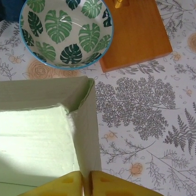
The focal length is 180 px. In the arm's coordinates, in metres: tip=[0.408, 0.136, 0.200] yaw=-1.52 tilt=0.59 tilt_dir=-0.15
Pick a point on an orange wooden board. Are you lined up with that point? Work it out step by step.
Orange wooden board: at (134, 32)
Going straight down, the gripper lands at: (69, 151)
Offset right in the image ≈ 0.104 m
Offset up in the image ≈ 0.186 m
Image right, in the arm's axes = (cos(yaw), sin(yaw)) = (cos(-1.52), sin(-1.52)) = (0.051, -0.999)
Image up, in the arm's axes = (-sin(yaw), cos(yaw)) = (0.999, 0.051)
Move = offset right * image right + offset up * image up = 0.104 * (0.051, -0.999) + 0.186 * (0.999, 0.051) = (0.191, -0.094) m
Target = tip + move = (0.408, 0.136) + (0.191, -0.094) = (0.599, 0.042) m
Distance to move = sqrt(0.191^2 + (-0.094)^2) = 0.213 m
Lined up (within 0.02 m)? 0.213 >= 0.02, so no
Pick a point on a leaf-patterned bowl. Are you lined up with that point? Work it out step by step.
Leaf-patterned bowl: at (67, 32)
Going straight down, the gripper lands at: (69, 151)
Offset right in the image ≈ -0.004 m
Offset up in the image ≈ 0.183 m
Image right, in the arm's axes = (cos(yaw), sin(yaw)) = (cos(-1.52), sin(-1.52)) = (0.051, -0.999)
Image up, in the arm's axes = (-sin(yaw), cos(yaw)) = (0.999, 0.051)
Move = offset right * image right + offset up * image up = -0.004 * (0.051, -0.999) + 0.183 * (0.999, 0.051) = (0.183, 0.013) m
Target = tip + move = (0.408, 0.136) + (0.183, 0.013) = (0.591, 0.149) m
Distance to move = sqrt(0.183^2 + 0.013^2) = 0.183 m
Lined up (within 0.02 m)? 0.183 >= 0.02, so no
